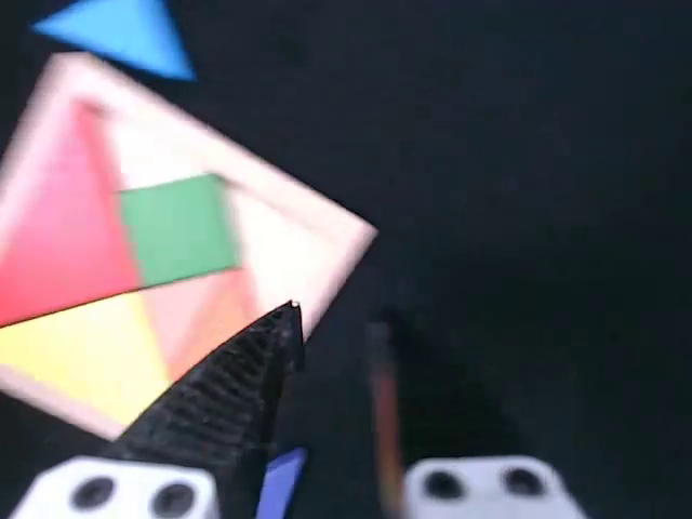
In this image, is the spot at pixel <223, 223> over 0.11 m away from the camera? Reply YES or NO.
YES

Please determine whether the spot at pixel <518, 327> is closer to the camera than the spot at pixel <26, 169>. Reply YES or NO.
NO

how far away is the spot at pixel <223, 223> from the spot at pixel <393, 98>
Straight line: 0.076 m.

